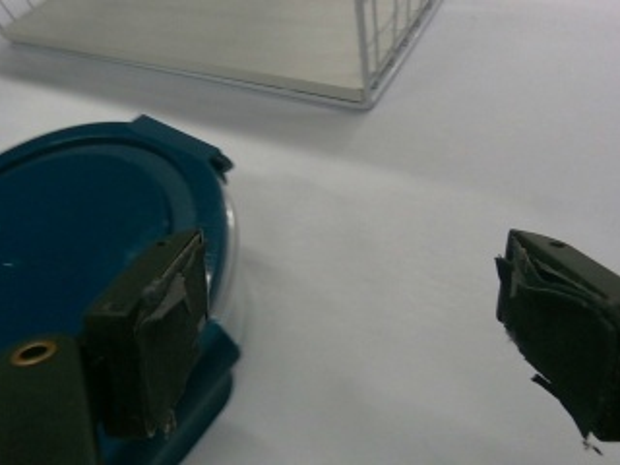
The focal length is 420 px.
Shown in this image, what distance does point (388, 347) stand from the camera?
175mm

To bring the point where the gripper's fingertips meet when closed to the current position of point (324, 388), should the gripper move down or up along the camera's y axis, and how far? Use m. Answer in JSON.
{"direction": "down", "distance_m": 0.057}

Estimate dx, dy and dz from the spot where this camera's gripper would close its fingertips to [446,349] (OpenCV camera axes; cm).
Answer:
(4.5, 4.1, 5.8)

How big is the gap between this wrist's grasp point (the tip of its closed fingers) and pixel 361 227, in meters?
0.103

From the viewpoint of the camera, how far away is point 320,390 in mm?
170

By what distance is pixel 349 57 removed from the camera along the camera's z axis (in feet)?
0.941

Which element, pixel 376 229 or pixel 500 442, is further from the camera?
pixel 376 229

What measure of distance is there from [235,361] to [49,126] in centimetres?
29.6

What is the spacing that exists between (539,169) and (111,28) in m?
0.366

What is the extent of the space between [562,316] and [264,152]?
0.690 feet

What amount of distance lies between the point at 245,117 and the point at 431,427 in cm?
21.7

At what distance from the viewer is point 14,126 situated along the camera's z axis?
0.332 metres

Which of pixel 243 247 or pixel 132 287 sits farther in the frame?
pixel 243 247

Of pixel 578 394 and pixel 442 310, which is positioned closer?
pixel 578 394

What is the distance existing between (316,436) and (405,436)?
1.32 inches

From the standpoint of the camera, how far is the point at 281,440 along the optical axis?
0.531ft

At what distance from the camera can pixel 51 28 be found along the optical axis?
39.6 cm

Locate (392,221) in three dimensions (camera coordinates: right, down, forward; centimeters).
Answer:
(4.2, -0.5, 21.2)

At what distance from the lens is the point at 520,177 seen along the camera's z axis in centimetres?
21.4

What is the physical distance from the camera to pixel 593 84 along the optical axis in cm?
24.2

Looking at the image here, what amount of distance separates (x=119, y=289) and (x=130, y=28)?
1.206ft

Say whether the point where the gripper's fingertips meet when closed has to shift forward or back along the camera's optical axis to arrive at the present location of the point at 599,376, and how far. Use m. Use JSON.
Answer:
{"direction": "back", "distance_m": 0.044}

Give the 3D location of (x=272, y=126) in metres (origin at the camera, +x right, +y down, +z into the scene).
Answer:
(-0.024, -0.069, 0.274)

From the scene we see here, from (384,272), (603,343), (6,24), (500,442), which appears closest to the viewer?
(603,343)

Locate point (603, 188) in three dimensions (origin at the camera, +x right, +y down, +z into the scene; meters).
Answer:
(0.143, -0.021, 0.200)

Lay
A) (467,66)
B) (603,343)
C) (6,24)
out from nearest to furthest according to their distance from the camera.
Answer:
(603,343) → (467,66) → (6,24)

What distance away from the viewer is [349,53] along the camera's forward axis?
0.290 meters
